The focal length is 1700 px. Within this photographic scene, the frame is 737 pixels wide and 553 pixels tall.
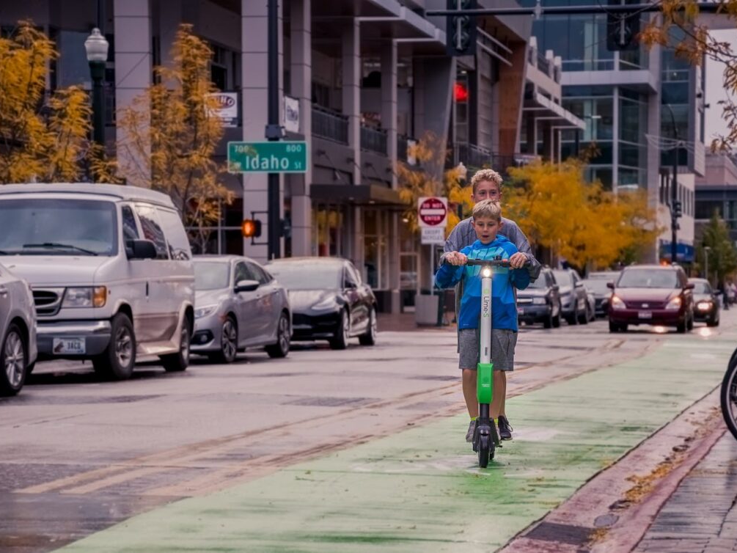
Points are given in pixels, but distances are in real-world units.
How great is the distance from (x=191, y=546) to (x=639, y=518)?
2.29 m

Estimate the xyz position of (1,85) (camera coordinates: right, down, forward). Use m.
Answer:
(-6.08, -3.16, 28.08)

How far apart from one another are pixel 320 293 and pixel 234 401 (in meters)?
12.6

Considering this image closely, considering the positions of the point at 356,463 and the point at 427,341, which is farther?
the point at 427,341

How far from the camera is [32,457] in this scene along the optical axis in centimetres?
1089

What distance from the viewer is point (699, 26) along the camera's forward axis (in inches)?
664

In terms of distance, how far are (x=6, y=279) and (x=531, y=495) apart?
27.4 feet

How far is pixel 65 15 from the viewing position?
43724mm

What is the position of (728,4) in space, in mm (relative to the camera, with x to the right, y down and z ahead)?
(3346, -2525, 15771)

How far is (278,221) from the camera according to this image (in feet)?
120

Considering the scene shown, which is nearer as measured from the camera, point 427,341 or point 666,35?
point 666,35

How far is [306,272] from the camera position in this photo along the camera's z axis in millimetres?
29407

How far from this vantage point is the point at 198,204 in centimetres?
3788

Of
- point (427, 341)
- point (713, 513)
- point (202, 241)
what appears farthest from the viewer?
point (202, 241)

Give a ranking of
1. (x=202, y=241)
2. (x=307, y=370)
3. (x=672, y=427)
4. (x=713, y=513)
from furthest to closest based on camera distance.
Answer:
(x=202, y=241)
(x=307, y=370)
(x=672, y=427)
(x=713, y=513)

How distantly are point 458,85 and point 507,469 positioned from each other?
6261 centimetres

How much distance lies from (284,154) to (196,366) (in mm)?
12509

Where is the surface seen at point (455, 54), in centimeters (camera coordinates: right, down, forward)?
(149, -382, 2923)

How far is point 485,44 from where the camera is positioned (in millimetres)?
72997

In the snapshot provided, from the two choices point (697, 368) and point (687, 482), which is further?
point (697, 368)

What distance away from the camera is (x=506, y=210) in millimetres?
63153

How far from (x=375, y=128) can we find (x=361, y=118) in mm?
714

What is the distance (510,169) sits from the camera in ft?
232
